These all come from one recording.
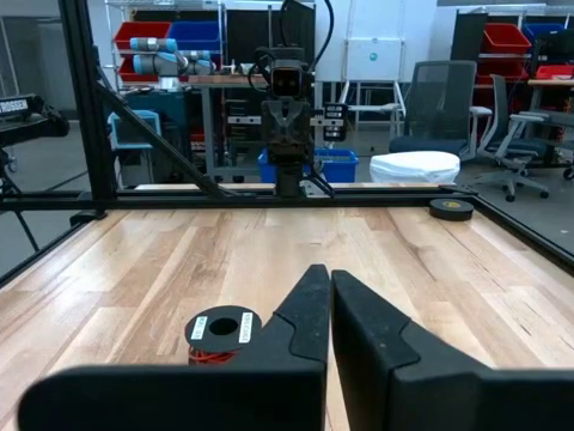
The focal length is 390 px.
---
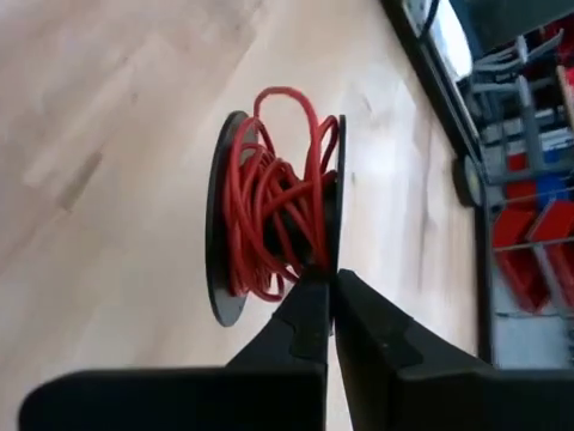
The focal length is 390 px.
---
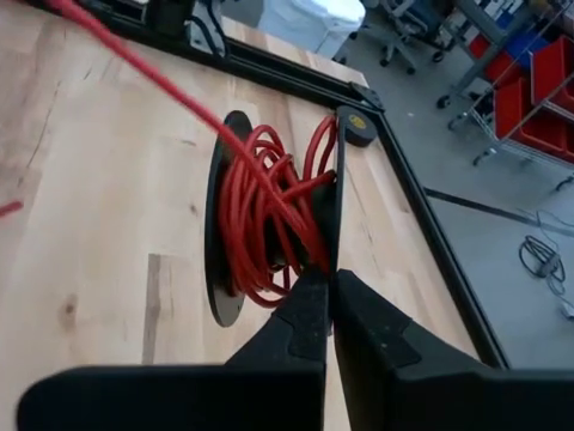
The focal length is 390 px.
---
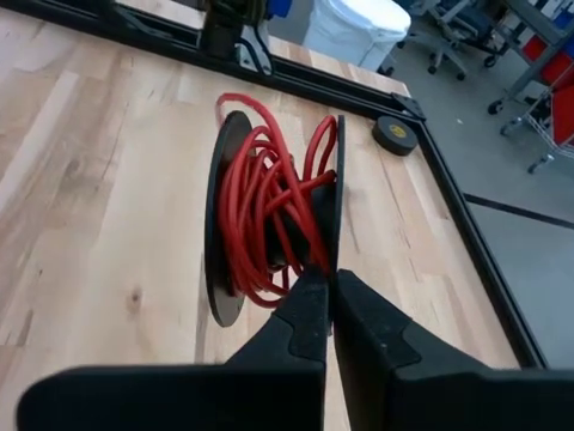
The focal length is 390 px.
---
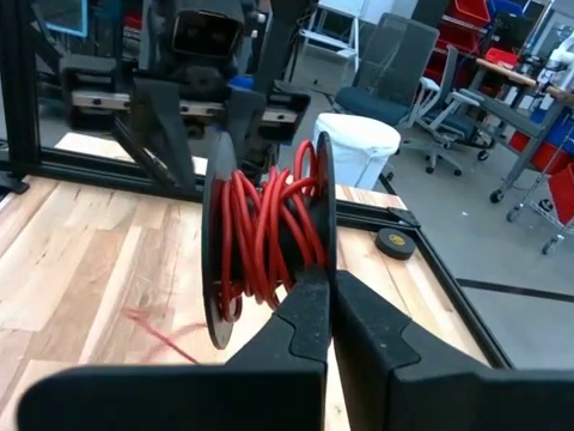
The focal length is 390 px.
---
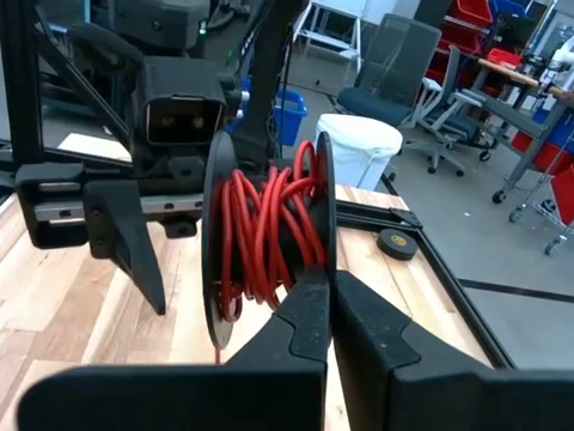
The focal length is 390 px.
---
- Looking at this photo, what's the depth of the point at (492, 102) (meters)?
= 3.51
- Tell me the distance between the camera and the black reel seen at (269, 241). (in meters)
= 0.12
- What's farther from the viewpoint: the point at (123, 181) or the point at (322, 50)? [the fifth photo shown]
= point at (322, 50)
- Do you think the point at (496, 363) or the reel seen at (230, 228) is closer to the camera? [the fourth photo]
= reel seen at (230, 228)
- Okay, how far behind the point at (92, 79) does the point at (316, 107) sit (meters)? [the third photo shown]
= 0.20
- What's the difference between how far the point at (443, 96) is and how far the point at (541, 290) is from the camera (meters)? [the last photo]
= 1.04
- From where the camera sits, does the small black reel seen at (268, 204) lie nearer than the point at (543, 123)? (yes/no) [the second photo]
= yes
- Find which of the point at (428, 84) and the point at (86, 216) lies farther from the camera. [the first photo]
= point at (428, 84)
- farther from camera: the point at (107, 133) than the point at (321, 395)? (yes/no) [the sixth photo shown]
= yes
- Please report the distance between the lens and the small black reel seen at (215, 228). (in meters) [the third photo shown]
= 0.10
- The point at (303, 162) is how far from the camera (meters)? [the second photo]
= 0.26
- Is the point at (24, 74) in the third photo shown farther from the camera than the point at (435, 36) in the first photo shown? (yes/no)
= no
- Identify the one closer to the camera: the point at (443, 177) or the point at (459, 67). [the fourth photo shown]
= point at (443, 177)
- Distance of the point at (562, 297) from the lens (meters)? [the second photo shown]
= 3.06
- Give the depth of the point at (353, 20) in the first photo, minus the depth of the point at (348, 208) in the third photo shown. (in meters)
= 3.89
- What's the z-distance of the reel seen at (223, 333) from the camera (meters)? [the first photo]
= 0.35
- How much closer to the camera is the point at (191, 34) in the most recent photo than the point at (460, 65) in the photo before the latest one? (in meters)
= 3.47
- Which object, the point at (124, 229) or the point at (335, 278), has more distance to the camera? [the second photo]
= point at (124, 229)
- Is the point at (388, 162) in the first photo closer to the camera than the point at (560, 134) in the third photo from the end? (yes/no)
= yes
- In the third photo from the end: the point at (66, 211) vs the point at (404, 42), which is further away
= point at (404, 42)
